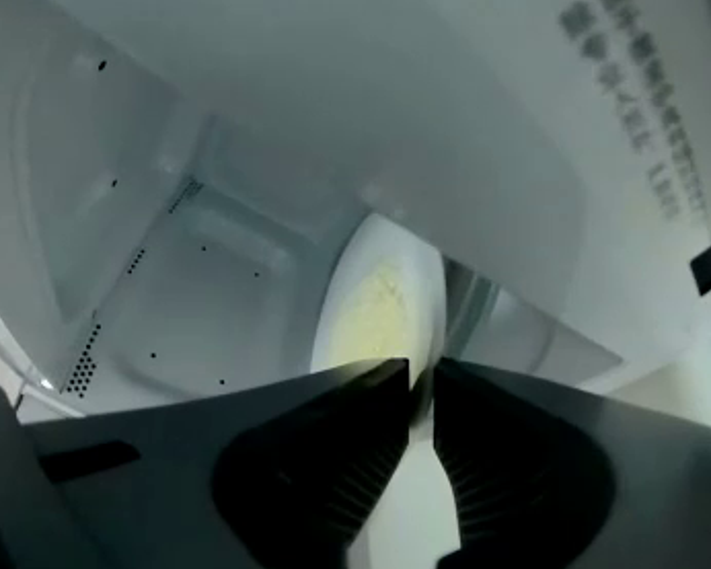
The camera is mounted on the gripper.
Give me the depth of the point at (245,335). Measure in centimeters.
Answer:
33.7 centimeters
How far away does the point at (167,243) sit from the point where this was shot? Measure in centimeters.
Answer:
31.4 centimeters
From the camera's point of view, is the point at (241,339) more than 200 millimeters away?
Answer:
yep
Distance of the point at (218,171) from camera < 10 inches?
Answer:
nope
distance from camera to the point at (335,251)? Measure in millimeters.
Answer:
337 millimeters
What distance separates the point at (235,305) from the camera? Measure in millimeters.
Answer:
349 millimeters
